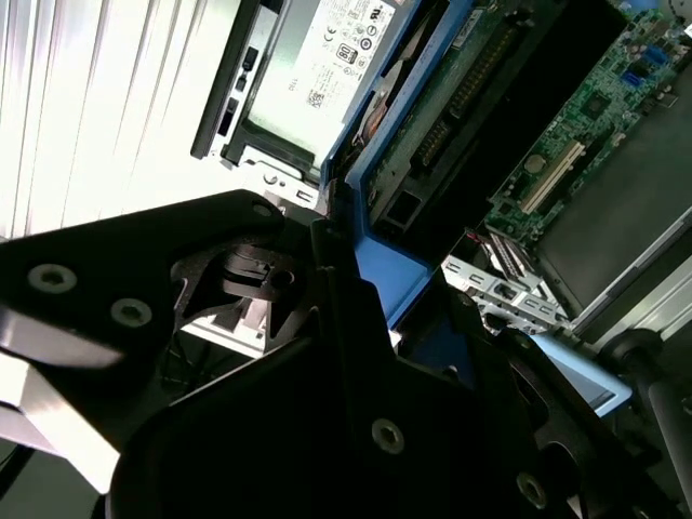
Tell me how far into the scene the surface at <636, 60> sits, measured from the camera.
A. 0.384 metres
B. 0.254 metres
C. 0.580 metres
A. 0.384 metres
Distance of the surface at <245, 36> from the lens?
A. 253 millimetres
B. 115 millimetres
A. 253 millimetres
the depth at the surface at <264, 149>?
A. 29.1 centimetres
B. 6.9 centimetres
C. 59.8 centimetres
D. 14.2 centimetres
A. 29.1 centimetres
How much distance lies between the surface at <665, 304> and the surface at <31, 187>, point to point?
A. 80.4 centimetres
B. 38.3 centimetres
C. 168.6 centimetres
A. 80.4 centimetres
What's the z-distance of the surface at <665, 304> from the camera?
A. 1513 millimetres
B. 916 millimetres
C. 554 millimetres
C. 554 millimetres
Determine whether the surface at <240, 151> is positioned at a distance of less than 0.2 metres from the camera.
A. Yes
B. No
B. No
